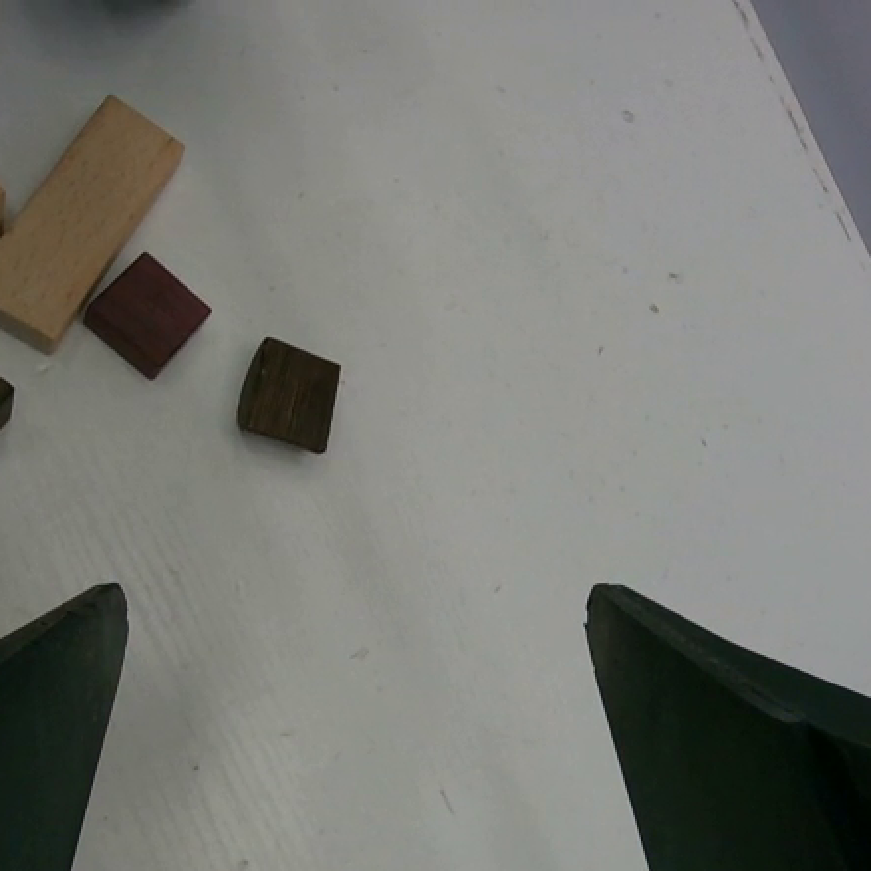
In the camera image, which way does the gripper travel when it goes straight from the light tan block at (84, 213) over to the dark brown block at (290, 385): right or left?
Right.
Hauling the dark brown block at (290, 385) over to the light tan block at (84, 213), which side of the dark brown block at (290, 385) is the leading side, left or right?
Left.
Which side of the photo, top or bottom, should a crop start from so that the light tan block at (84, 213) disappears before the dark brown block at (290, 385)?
Top.
